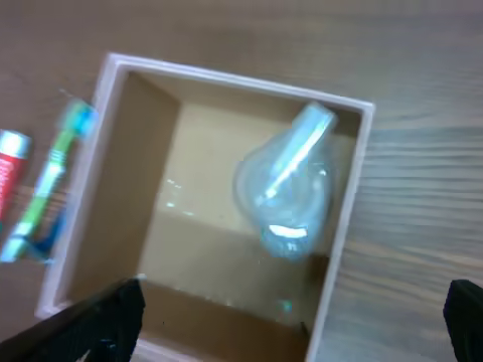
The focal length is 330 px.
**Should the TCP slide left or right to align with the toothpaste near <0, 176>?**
Left!

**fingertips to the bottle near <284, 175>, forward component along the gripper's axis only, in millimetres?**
I'd say 55mm.

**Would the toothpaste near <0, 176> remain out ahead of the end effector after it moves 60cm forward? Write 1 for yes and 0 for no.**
0

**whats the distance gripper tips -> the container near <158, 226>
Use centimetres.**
I estimate 26.6cm.

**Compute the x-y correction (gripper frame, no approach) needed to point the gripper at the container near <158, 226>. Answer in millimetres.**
Go 132mm to the left and 107mm down.

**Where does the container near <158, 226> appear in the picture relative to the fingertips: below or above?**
In the picture, the container near <158, 226> is above the fingertips.

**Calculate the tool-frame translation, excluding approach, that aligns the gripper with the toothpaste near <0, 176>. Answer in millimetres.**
Go 308mm to the left and 68mm down.

